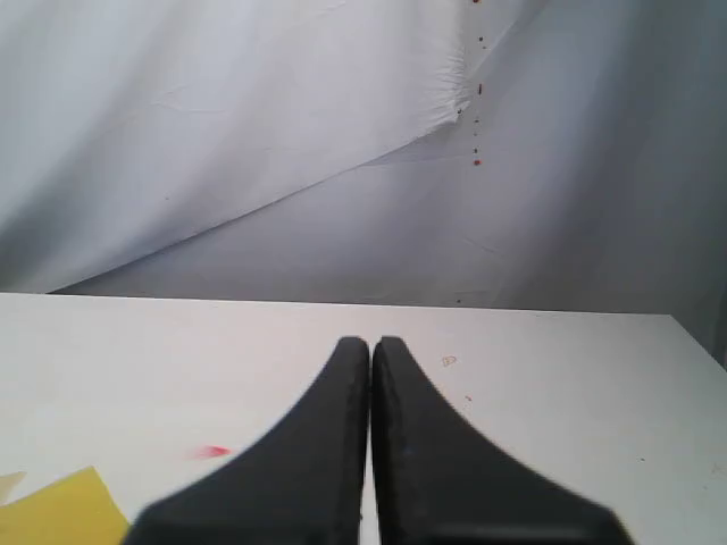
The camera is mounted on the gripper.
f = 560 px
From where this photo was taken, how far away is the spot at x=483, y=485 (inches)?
Approximately 2.6 in
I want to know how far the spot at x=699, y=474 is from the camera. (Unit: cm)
Approximately 43.6 cm
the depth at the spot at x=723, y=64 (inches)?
Approximately 31.1 in
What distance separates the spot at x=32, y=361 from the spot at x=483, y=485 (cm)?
Approximately 65.4 cm
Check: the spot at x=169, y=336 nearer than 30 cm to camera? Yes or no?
No
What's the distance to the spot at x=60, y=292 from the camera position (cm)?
Approximately 98.4 cm
